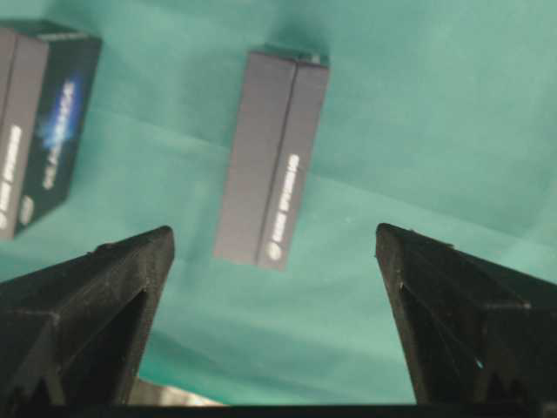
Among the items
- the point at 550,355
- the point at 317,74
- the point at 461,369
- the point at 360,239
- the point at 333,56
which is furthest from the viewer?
the point at 360,239

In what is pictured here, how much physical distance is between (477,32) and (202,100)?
8.32 inches

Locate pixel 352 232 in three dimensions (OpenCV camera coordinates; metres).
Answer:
(0.064, 0.013, 0.471)

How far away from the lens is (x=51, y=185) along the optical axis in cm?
43.6

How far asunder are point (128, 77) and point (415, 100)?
22.2 cm

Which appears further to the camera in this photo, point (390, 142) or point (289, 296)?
point (289, 296)

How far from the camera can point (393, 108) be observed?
435mm

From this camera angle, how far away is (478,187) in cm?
45.1

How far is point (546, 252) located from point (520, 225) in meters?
0.033

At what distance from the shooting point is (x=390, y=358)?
0.508m

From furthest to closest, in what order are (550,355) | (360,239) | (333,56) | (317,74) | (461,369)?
1. (360,239)
2. (333,56)
3. (317,74)
4. (461,369)
5. (550,355)

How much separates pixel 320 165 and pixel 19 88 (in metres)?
0.224

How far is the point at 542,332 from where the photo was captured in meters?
0.085

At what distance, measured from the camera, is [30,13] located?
1.398 feet

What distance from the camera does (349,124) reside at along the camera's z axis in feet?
1.449

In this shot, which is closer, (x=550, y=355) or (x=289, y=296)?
(x=550, y=355)

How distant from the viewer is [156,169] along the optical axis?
1.519 ft

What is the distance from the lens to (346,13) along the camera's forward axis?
41.5cm

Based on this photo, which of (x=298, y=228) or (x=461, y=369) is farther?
(x=298, y=228)

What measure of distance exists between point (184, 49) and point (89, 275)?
0.349 m

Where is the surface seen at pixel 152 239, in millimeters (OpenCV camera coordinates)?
(-31, 6, 142)

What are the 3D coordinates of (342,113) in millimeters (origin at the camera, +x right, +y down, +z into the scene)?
(52, -80, 439)

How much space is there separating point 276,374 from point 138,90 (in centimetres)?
27.8
